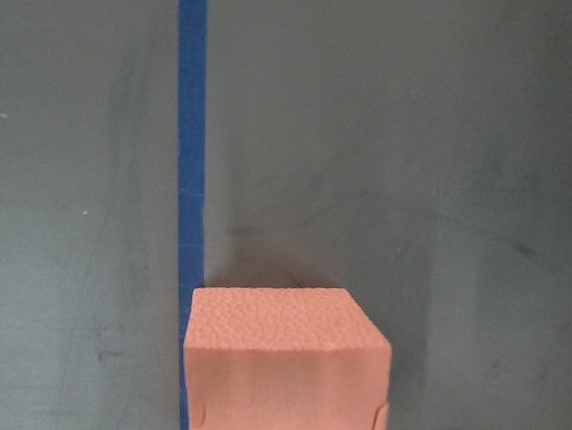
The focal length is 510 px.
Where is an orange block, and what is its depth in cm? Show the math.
Position in the image: (289, 365)
Opposite edges: (190, 405), (387, 405)
Size in pixels = 387 - 190 = 197 px
Physical size ≈ 5.7 cm
Depth = focal length · physical size / size in pixels = 510 · 5.7 / 197 = 14.8 cm
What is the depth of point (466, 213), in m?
0.190
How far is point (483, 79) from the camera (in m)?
0.179
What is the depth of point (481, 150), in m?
0.185
